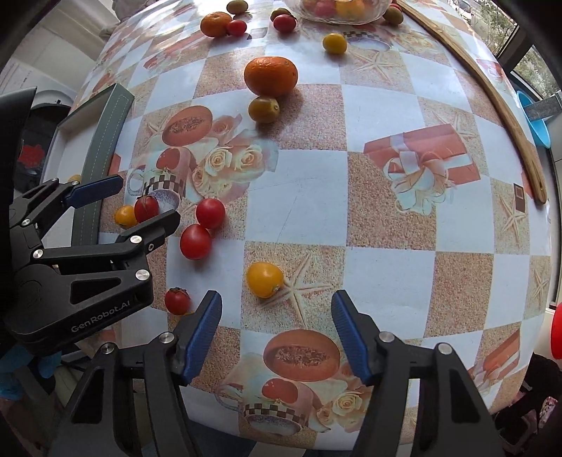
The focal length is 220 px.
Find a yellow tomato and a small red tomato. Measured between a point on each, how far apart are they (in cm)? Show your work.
Yellow tomato: pixel (263, 279), depth ≈ 12.3 cm
Small red tomato: pixel (176, 300), depth ≈ 13.5 cm
Gap across the image ≈ 6.5 cm
Depth gap = 13.5 − 12.3 = 1.2 cm
Straight-line distance = √(gap across the image² + depth gap²) = √(6.5² + 1.2²) = 6.6 cm
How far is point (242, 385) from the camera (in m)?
0.136
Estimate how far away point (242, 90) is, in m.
0.148
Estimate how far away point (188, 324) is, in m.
0.083
